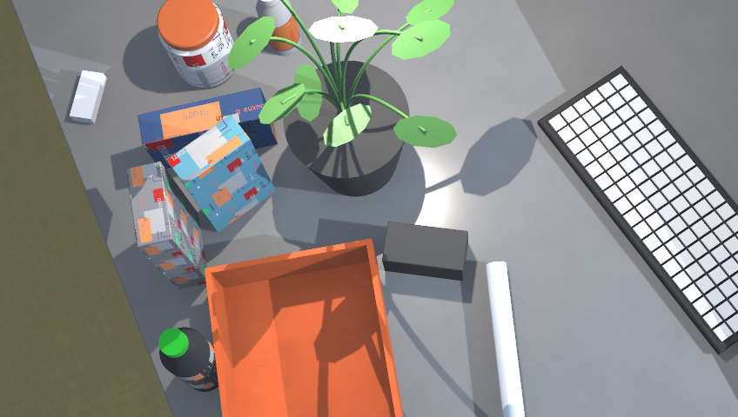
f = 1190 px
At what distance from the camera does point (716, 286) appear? From the look of it, point (716, 286) is 1.40 meters from the camera.
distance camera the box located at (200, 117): From the viewpoint of this photo, the box located at (200, 117) is 1.44 meters away.
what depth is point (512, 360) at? The distance between the camera and point (512, 360) comes out to 1.39 meters.
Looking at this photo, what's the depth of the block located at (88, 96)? The camera sees the block located at (88, 96) at a depth of 1.55 meters.
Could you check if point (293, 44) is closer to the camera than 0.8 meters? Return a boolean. False
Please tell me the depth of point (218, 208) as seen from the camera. Point (218, 208) sits 1.43 meters from the camera.
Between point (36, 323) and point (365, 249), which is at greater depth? Ranking point (36, 323) and point (365, 249) by depth, the farther comes out as point (36, 323).
